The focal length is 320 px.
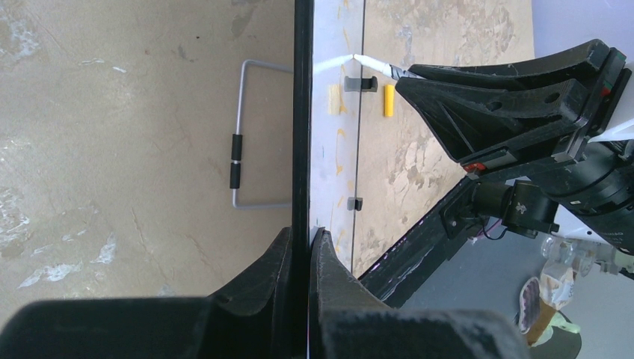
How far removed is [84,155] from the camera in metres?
0.263

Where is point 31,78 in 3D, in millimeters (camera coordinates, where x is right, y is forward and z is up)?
(-216, 236, 77)

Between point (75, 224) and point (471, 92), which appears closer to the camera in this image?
point (471, 92)

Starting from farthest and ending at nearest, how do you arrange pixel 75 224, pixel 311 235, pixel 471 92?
pixel 75 224, pixel 471 92, pixel 311 235

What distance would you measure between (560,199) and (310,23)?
0.713 ft

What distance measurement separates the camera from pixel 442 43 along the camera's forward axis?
18.98 inches

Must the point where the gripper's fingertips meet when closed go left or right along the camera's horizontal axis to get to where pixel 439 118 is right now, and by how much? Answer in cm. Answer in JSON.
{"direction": "right", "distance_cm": 9.9}

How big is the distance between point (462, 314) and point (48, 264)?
0.340 metres

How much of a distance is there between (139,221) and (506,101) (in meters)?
0.315

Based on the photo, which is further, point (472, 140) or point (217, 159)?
point (217, 159)

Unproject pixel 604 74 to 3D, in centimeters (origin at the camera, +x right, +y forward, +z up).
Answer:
(15.9, 17.9, 6.1)

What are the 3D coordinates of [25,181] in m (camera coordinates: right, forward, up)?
(-0.230, 0.246, 0.001)

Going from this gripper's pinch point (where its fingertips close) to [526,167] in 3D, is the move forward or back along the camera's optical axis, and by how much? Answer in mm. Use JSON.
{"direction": "forward", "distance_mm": 59}

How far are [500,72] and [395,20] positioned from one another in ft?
0.807

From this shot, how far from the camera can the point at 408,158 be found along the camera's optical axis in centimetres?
49.3

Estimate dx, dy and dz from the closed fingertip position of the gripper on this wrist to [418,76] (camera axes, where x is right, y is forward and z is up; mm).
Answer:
(82, 99, 106)

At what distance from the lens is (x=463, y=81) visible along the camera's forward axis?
0.752 ft

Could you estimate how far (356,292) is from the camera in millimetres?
80

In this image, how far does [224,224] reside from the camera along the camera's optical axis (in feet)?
1.132

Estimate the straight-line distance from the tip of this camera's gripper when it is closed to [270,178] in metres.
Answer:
0.225

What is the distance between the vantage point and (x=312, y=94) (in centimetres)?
10.5

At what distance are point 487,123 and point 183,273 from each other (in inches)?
12.24

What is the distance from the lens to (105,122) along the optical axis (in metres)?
0.267

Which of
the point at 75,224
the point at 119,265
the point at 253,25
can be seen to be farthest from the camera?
the point at 253,25

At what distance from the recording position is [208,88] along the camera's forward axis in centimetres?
30.8

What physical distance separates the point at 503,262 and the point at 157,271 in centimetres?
73.6

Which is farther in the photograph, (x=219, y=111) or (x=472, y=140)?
(x=219, y=111)
